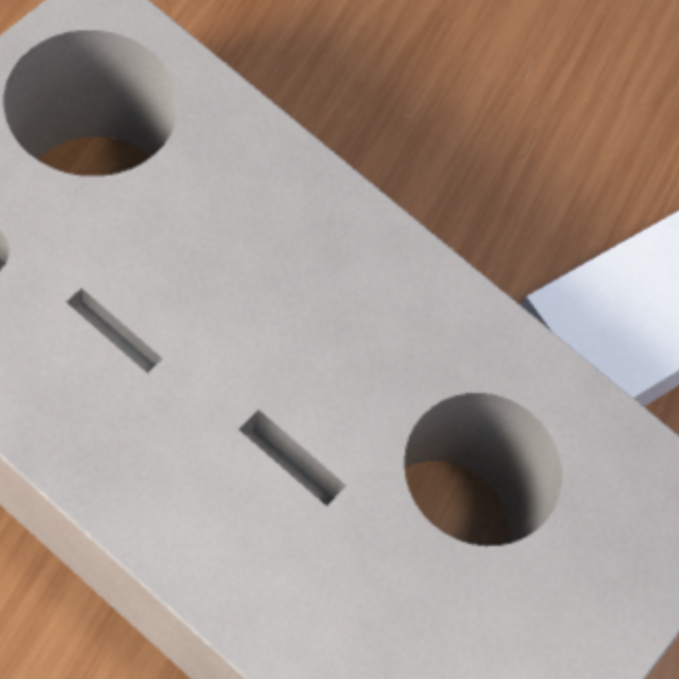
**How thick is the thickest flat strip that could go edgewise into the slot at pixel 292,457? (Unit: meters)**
0.007

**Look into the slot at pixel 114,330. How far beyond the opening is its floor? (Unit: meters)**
0.007

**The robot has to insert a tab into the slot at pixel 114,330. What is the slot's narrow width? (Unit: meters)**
0.005

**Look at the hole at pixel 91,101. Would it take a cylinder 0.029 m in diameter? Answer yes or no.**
Yes

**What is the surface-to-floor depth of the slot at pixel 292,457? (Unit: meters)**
0.013

